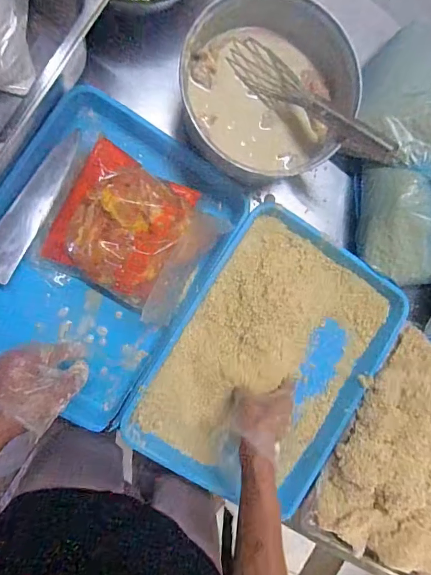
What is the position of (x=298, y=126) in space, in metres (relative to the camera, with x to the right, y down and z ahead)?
(0.121, -0.234, 0.589)

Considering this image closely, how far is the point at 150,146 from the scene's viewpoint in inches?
23.58

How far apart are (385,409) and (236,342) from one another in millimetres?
244

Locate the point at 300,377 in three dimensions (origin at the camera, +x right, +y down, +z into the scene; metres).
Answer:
(0.137, 0.145, 0.655)

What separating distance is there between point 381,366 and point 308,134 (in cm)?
37.1

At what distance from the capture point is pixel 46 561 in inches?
19.10

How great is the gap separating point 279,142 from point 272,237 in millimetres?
136

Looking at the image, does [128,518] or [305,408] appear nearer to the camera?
[128,518]

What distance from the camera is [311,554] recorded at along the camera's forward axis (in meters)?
1.554

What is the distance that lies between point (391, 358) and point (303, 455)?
0.205 metres

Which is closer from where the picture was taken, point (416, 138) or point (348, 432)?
point (416, 138)

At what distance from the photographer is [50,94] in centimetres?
52.9

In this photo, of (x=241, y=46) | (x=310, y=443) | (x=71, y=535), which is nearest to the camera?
(x=71, y=535)

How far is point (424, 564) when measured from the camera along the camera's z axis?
628mm

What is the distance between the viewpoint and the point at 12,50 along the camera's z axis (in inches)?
20.05

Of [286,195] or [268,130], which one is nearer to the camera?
[268,130]

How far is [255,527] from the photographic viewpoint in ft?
1.554

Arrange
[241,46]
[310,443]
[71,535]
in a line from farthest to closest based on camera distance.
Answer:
[310,443], [241,46], [71,535]

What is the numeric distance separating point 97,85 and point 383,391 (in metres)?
0.611

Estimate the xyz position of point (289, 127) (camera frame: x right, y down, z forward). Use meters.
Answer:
(0.108, -0.233, 0.590)

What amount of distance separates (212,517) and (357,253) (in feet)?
1.613

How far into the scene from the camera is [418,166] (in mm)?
574

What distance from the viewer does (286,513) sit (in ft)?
2.014
